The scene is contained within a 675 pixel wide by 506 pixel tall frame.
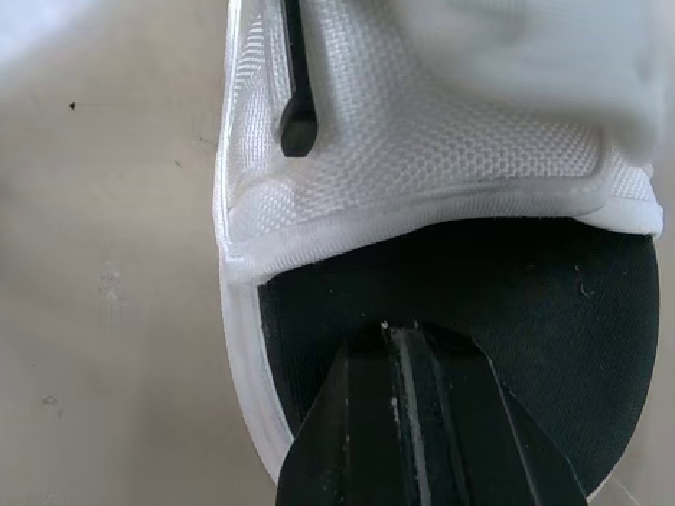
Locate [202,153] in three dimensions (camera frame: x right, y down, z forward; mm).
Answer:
(-28, -21, 120)

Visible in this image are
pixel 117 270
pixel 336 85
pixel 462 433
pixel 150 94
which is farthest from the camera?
pixel 150 94

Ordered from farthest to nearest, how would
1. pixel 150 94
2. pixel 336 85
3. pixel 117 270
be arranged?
pixel 150 94, pixel 117 270, pixel 336 85

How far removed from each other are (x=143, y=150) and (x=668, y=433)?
121 millimetres

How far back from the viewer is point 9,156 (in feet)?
0.361

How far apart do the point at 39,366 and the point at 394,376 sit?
6.0cm

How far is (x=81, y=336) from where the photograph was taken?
0.313 feet

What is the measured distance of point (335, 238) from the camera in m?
0.085

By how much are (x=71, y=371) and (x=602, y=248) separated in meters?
0.098

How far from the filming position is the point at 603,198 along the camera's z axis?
0.316ft

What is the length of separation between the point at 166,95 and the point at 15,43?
32 millimetres

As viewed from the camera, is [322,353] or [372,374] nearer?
[372,374]

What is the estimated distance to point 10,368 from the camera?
90mm

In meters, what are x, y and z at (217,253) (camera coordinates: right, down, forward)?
(-0.023, 0.000, 0.108)

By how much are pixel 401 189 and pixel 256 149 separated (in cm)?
2.7

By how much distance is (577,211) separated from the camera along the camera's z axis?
95 mm

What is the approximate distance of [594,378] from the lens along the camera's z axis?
0.103 m

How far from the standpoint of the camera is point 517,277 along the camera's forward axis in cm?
10.0

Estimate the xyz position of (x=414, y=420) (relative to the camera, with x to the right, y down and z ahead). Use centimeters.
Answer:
(0.8, 1.8, 6.1)

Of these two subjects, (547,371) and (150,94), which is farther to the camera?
(150,94)

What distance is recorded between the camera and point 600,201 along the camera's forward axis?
0.096 metres

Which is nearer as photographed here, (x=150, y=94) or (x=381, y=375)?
(x=381, y=375)

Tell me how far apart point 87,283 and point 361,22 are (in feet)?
0.208
